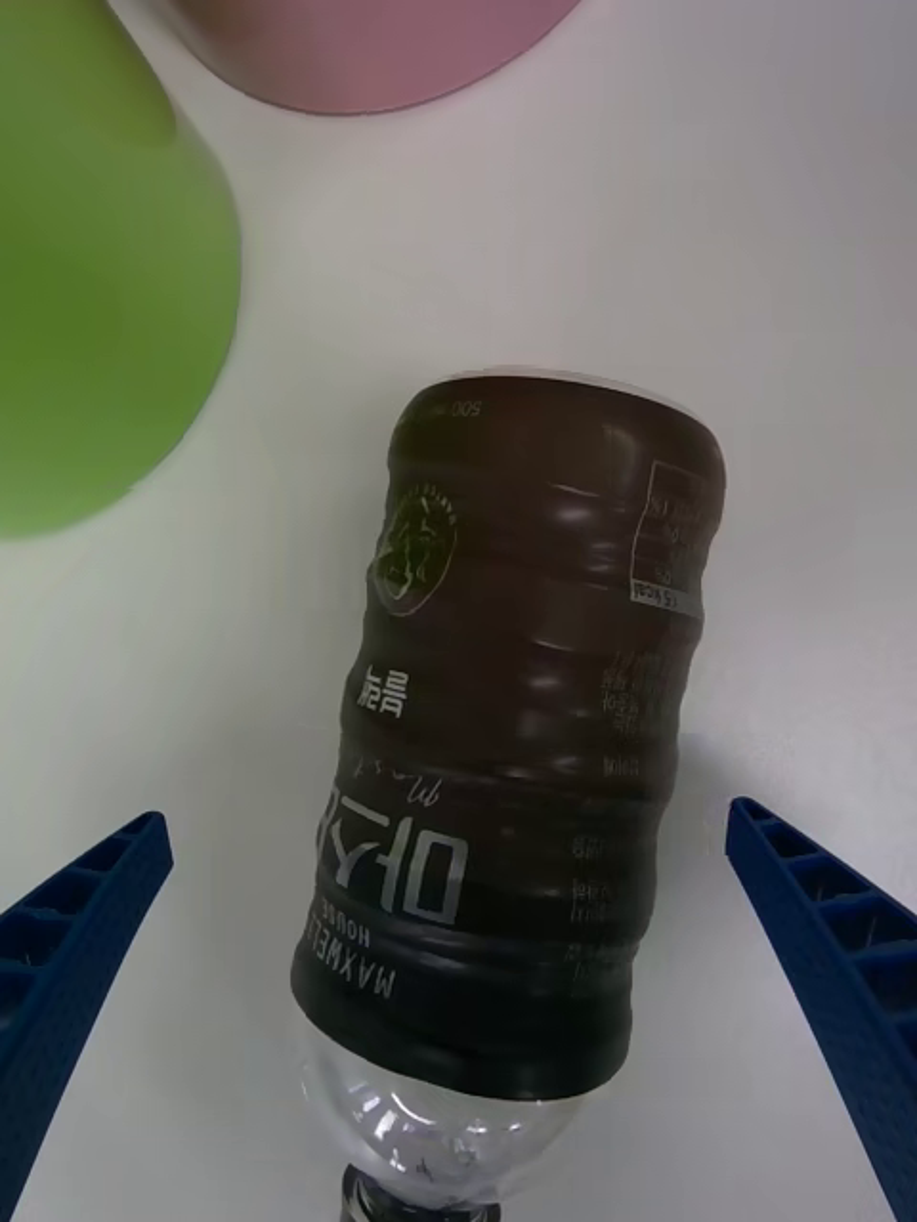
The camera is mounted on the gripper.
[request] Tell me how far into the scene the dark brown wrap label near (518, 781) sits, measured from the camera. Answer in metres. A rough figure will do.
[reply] Roughly 0.12 metres from the viewpoint.
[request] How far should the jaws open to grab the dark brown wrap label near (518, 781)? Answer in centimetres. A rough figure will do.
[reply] I'd put it at 6 centimetres.
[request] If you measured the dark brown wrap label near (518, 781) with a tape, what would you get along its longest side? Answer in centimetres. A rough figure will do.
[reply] I'd say 12 centimetres.
